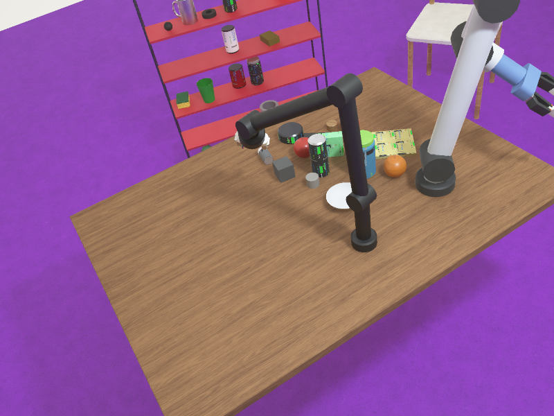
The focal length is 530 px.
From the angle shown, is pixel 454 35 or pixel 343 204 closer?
pixel 454 35

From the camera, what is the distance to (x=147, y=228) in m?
1.601

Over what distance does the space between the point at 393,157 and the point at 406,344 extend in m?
0.852

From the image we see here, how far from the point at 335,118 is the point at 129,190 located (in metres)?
0.738

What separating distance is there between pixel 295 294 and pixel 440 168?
1.706ft

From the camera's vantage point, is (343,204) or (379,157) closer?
(343,204)

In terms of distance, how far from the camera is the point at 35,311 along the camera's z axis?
8.116ft

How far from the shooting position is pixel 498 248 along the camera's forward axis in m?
2.314

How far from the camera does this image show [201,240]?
1.528 m

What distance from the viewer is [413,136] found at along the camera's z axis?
1711 mm

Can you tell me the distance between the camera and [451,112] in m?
1.333

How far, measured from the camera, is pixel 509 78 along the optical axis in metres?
1.305

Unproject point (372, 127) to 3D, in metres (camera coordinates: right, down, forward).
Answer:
(0.318, -0.269, 1.781)

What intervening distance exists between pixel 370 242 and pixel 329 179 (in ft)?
1.037

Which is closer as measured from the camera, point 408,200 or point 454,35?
point 454,35

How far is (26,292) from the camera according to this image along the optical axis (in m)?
2.571

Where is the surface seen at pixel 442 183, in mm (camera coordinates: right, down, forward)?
(463, -69, 1490)

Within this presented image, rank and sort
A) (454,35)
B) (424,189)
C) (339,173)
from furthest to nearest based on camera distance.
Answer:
(339,173) > (424,189) > (454,35)

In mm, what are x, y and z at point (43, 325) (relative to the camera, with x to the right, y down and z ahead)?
(-1052, 530, 2407)

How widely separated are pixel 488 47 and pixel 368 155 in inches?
17.65

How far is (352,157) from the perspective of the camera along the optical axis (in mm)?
1207

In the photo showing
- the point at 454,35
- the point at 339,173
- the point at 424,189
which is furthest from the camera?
the point at 339,173

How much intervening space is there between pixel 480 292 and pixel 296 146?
1.054 metres
